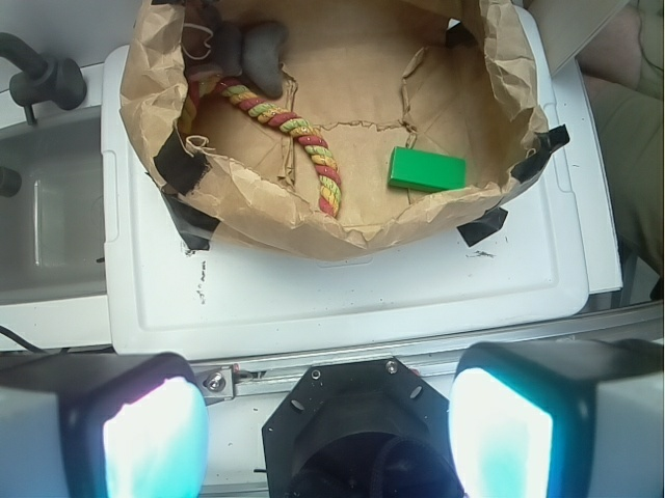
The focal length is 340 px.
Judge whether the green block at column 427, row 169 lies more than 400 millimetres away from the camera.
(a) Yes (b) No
b
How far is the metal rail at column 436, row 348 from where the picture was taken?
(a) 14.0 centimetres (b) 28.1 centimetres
b
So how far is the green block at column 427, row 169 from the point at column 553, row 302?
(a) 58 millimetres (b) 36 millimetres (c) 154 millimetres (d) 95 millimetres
c
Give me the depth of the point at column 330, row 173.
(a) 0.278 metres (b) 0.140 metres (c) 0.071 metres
a
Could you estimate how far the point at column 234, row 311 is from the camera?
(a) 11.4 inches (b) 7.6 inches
a
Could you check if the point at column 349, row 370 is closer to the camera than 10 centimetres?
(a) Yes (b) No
b
